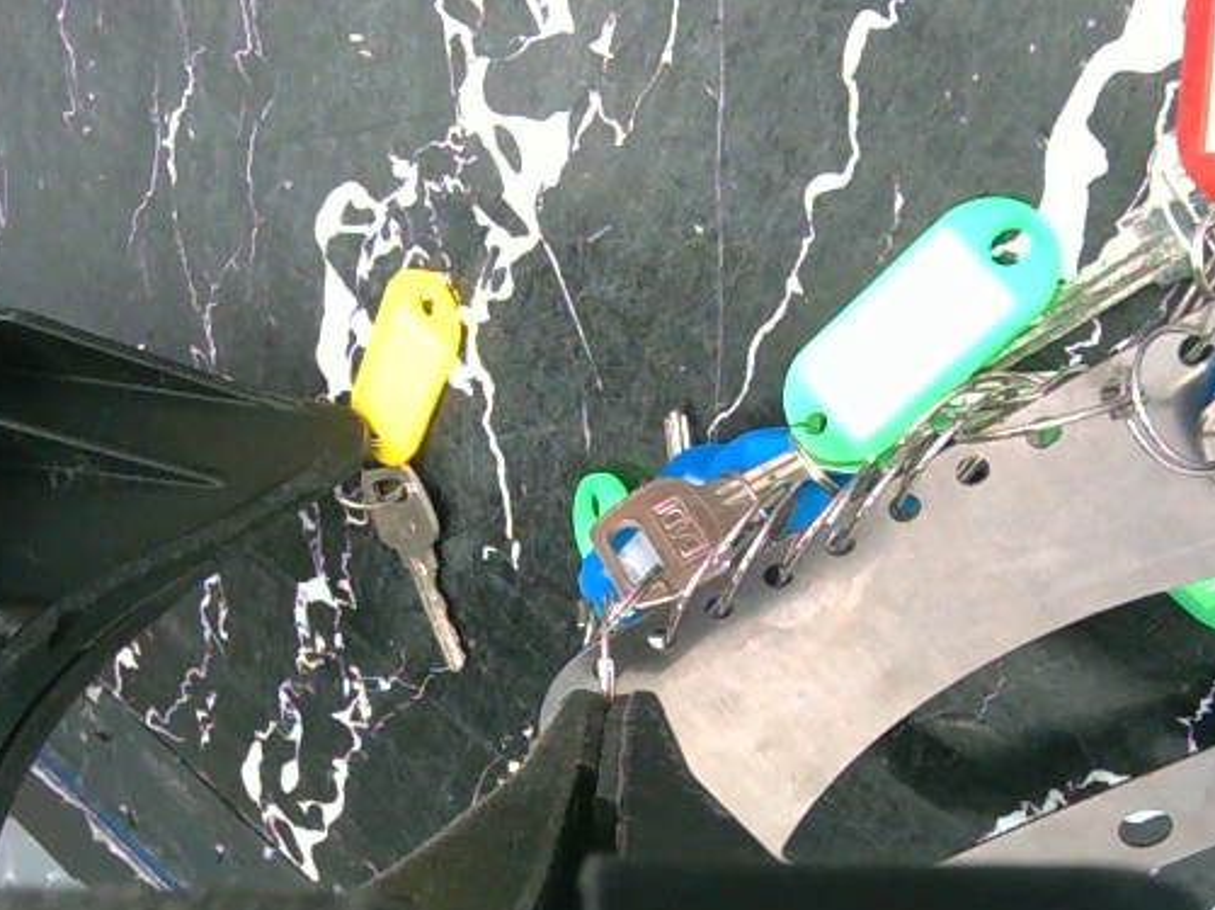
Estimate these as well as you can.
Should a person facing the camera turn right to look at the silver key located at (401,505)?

yes

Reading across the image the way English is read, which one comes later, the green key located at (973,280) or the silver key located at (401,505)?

the green key

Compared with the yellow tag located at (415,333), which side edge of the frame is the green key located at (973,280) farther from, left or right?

left

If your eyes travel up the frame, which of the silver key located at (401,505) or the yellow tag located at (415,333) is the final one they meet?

the yellow tag

